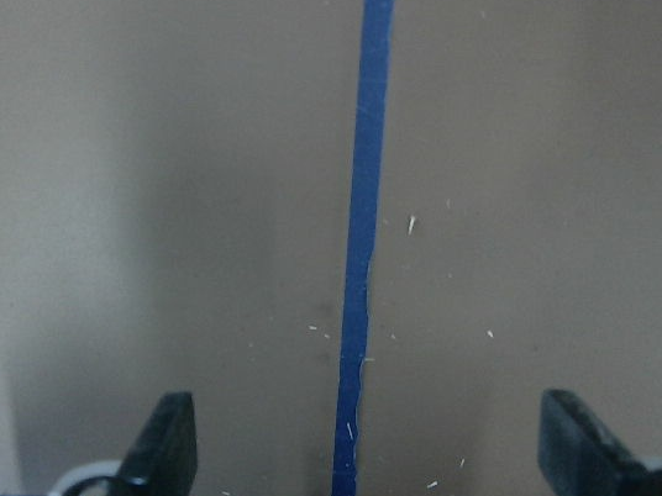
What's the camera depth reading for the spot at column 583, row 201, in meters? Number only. 0.21
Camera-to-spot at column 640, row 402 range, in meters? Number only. 0.22
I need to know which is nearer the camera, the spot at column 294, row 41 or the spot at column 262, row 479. spot at column 294, row 41
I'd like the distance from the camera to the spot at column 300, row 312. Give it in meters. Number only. 0.22
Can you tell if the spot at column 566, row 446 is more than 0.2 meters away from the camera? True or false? false
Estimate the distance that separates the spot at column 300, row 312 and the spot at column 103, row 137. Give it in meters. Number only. 0.09
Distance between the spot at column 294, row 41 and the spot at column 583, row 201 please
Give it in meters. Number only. 0.12
